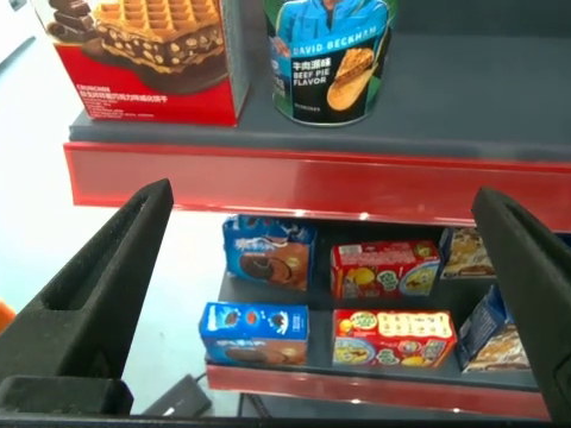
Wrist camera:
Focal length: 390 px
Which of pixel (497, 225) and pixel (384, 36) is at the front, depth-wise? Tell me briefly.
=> That would be pixel (497, 225).
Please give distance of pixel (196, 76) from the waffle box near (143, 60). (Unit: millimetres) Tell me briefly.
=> Straight line: 28 mm.
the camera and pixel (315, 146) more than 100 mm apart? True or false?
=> True
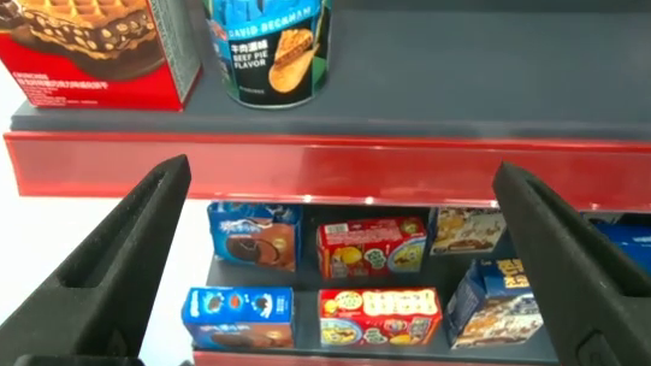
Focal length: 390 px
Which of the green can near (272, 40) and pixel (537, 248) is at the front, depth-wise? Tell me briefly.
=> That would be pixel (537, 248).
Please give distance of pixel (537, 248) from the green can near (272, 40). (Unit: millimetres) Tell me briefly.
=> Straight line: 150 mm.
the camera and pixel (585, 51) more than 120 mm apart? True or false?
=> True
